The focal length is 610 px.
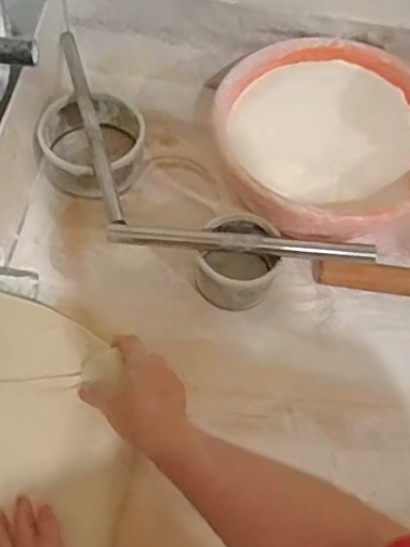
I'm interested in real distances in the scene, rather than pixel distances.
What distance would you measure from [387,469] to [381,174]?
367mm

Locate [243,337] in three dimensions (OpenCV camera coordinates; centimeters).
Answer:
(4.4, 7.6, 70.0)

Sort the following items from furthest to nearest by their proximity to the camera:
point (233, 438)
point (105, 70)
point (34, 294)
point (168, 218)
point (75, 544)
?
point (105, 70) > point (168, 218) > point (34, 294) > point (233, 438) > point (75, 544)

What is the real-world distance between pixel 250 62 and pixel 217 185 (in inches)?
5.84

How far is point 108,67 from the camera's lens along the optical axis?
0.860 meters

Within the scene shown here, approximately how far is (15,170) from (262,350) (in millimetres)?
355

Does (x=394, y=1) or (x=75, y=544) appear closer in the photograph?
(x=75, y=544)

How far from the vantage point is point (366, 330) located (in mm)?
713

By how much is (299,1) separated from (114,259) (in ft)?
1.291

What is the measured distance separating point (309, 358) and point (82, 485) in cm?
29.4

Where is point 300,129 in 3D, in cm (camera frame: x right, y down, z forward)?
(11.5, -17.3, 78.3)

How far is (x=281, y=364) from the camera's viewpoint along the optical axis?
2.261 ft

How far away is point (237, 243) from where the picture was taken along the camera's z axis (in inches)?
26.64

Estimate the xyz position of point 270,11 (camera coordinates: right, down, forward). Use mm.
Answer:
(79, -316, 802)

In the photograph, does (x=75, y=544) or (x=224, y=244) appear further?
(x=224, y=244)

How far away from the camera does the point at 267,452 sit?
624mm

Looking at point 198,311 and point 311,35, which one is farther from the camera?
point 311,35

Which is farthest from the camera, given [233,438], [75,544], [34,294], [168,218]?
[168,218]

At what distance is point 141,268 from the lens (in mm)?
730

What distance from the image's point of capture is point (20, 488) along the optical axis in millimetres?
560

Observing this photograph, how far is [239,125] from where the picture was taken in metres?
0.762

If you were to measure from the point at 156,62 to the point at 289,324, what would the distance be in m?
0.406

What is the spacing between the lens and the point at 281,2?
81.6cm
